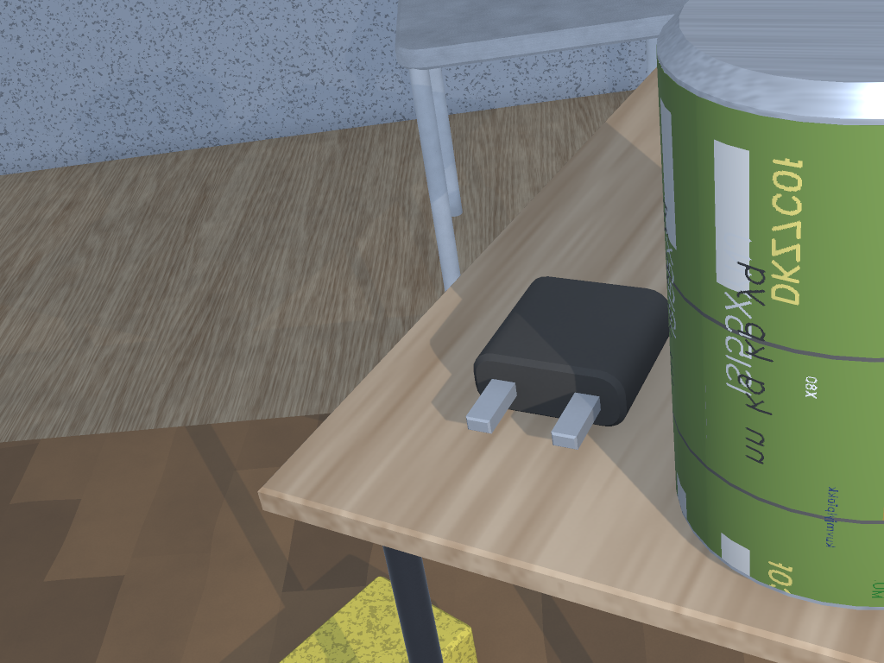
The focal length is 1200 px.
From where the picture was taken, the plug at (571, 356) is about 292 mm away.
Measured from the camera, point (615, 123) is 441 mm away.
Straight-line distance, the plug at (571, 356) to point (336, 16): 2312 mm.
Relative to the camera, point (81, 415) sits at a depth of 1842 mm.
